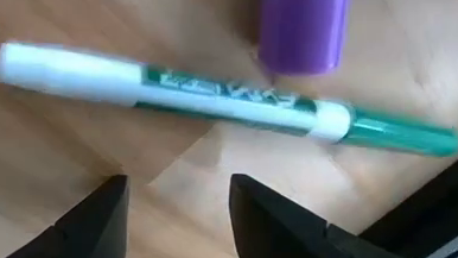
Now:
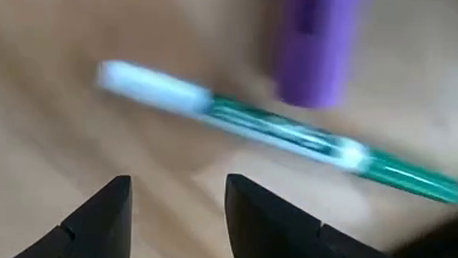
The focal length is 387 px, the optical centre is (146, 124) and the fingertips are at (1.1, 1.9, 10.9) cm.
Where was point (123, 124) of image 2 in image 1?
[40, 128]
